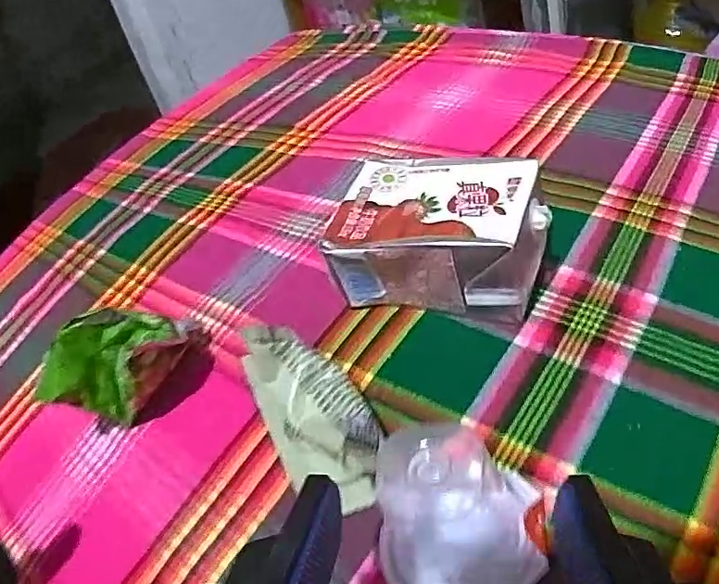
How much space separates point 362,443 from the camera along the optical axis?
16.5 cm

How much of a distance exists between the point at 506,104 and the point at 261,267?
17.0 cm

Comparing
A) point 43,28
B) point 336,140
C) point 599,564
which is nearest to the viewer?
point 599,564

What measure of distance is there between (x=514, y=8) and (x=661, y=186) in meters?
0.903

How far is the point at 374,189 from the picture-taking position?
8.56 inches

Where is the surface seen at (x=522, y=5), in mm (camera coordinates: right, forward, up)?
(263, 878, 508)

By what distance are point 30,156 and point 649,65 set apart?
3.037m

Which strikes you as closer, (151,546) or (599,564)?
(599,564)

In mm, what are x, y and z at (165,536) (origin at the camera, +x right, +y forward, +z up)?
(-68, 171, -79)

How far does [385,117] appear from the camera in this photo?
0.338 m

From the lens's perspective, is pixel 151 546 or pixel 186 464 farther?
pixel 186 464

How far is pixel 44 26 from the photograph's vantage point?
7.768 ft

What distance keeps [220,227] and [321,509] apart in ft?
0.715

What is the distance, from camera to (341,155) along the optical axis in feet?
1.036

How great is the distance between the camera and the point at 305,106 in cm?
38.4

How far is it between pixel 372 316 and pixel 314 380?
4.3 centimetres

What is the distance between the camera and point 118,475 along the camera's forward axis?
0.196 meters

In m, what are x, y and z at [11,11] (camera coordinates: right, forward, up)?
(-1.783, 2.212, 1.425)

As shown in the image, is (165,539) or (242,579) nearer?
(242,579)

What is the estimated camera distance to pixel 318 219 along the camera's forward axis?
0.274m

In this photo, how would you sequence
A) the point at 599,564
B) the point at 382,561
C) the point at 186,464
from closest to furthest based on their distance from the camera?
the point at 599,564 → the point at 382,561 → the point at 186,464

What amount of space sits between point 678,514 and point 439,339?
10.1cm

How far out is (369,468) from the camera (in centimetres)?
16.4
